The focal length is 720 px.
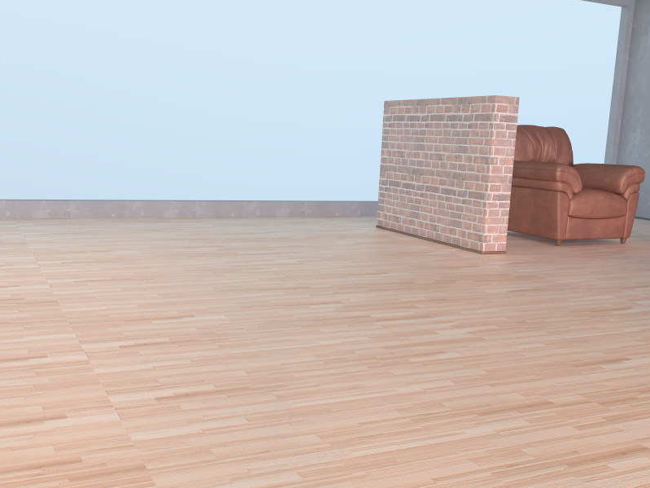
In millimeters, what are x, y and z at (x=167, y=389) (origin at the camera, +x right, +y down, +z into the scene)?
(-451, 416, 2051)

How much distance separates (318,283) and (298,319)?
2.54ft

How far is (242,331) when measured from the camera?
8.83 ft

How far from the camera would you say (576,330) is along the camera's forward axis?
117 inches

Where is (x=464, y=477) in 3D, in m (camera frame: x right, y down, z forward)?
(0.31, 0.52, 1.60)

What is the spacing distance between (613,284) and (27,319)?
305 cm

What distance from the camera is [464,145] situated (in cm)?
509

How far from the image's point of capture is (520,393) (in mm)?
2171

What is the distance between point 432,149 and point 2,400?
407 cm

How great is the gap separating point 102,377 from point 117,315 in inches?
29.3

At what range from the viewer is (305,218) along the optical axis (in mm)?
6580

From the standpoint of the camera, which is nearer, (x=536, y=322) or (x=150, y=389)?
(x=150, y=389)

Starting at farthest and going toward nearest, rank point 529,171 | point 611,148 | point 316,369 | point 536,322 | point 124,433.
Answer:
point 611,148 → point 529,171 → point 536,322 → point 316,369 → point 124,433

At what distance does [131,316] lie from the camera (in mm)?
2831

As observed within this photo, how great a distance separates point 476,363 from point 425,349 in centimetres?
20

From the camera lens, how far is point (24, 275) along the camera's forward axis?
3497 millimetres

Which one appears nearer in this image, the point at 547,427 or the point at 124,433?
the point at 124,433

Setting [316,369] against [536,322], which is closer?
[316,369]

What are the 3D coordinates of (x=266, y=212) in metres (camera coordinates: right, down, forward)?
(-0.54, -0.29, 6.59)

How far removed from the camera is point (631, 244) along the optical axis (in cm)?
585

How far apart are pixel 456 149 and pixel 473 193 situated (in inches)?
14.6

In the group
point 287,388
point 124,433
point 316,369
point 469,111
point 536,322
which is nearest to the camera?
point 124,433

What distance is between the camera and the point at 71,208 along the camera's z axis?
581cm
